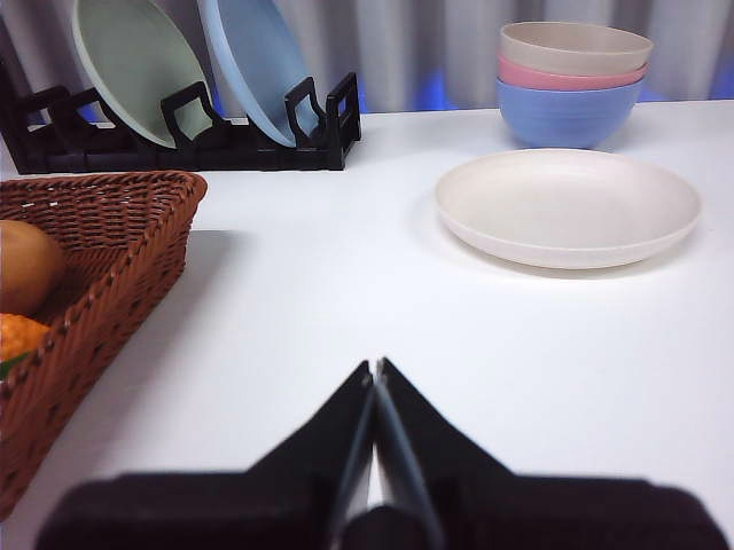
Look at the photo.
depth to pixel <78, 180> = 403 mm
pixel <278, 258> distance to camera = 413 mm
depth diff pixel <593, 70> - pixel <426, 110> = -275 mm
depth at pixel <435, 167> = 558 mm
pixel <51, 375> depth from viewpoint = 225 mm
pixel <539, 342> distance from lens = 302 mm
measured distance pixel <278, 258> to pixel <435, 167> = 227 mm
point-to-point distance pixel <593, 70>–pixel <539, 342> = 304 mm
